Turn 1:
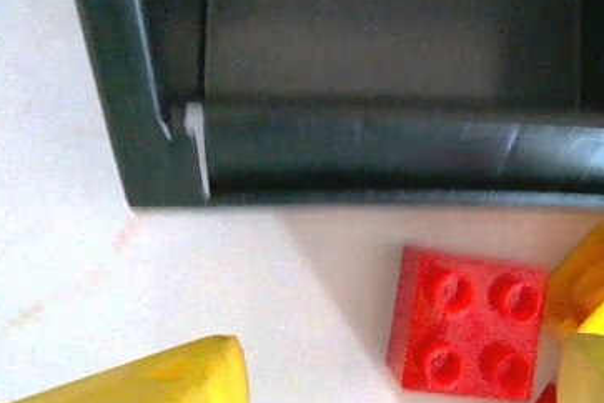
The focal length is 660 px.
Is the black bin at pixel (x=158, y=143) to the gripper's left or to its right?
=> Left.
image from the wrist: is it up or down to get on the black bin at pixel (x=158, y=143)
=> Up.
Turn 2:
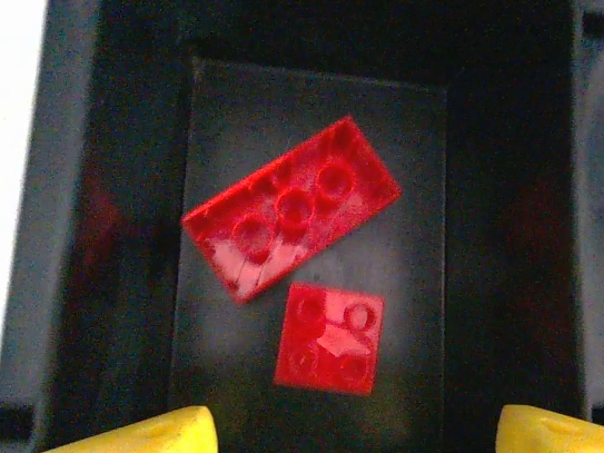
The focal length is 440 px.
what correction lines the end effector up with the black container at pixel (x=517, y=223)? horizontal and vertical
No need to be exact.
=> Right 0.04 meters, up 0.03 meters.
